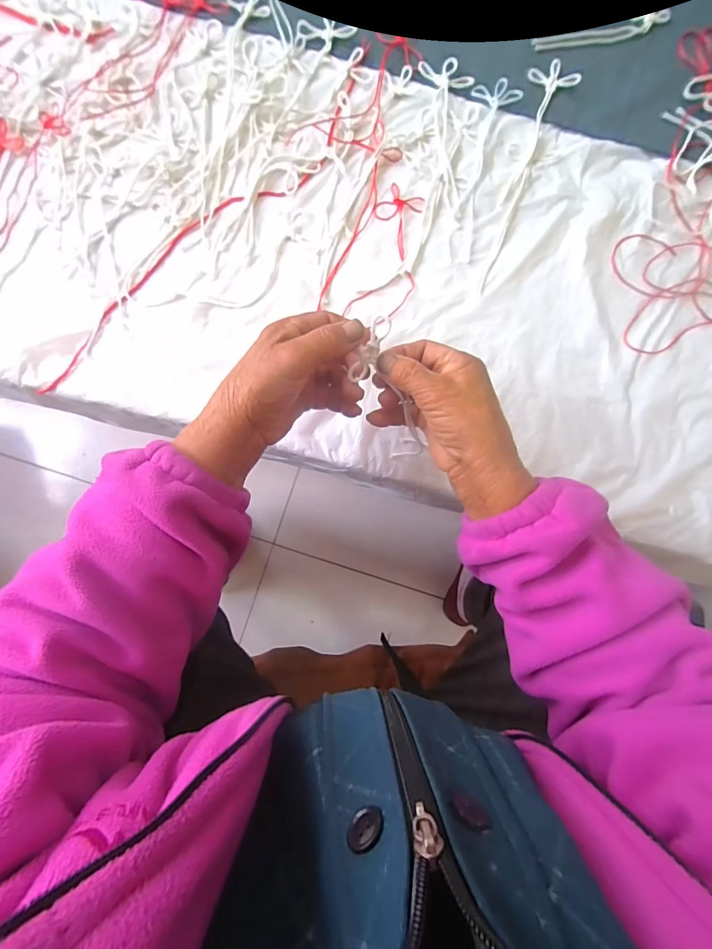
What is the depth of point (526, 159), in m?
0.415
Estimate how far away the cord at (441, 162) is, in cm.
41.6
